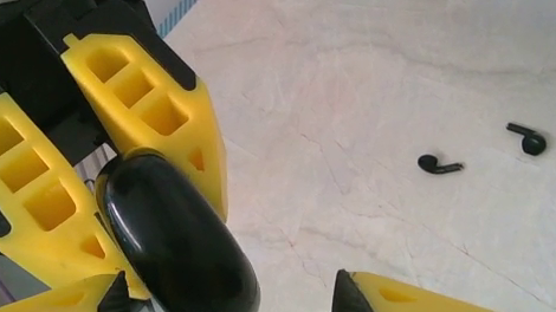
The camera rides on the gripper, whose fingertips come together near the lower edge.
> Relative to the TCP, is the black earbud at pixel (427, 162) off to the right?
yes
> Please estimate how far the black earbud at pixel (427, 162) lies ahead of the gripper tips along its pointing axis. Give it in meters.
approximately 0.25 m
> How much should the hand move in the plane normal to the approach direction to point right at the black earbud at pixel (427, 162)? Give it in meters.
0.16 m right / 0.12 m down
